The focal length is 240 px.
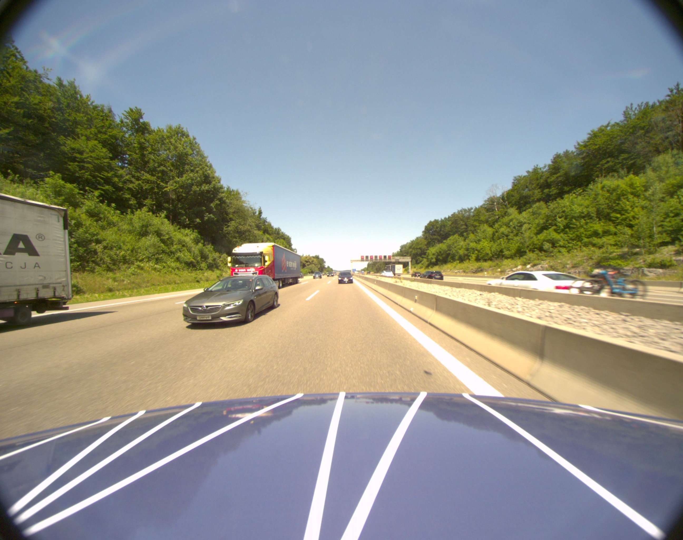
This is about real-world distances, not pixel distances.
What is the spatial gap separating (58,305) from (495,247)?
6230 cm

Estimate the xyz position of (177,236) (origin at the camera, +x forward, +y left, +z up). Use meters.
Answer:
(34.86, 24.06, 5.22)

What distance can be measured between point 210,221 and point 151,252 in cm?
2113

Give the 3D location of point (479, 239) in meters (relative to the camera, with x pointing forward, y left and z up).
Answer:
(62.17, -35.49, 8.58)

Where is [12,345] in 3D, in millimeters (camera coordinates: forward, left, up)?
(6163, 8487, -1860)

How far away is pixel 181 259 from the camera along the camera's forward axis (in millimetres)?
32493

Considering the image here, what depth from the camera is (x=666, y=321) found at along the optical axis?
366 cm

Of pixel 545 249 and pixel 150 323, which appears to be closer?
pixel 150 323

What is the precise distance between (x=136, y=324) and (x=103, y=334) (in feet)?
4.52

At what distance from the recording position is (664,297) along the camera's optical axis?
543cm

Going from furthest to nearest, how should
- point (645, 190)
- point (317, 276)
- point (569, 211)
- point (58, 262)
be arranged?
point (317, 276) > point (569, 211) > point (645, 190) > point (58, 262)

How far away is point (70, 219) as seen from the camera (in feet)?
28.4

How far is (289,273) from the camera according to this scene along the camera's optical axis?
26.2 m

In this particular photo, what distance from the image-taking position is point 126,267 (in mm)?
23571

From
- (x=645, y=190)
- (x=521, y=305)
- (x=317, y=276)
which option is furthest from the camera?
(x=317, y=276)

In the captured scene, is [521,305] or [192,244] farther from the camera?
[192,244]

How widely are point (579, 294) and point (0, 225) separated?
56.4 feet

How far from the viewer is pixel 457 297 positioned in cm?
848

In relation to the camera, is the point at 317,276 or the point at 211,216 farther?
the point at 317,276

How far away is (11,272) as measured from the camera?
720 cm

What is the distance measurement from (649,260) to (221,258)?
56.5 metres

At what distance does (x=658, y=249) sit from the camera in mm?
25136

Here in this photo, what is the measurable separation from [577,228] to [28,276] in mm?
53311
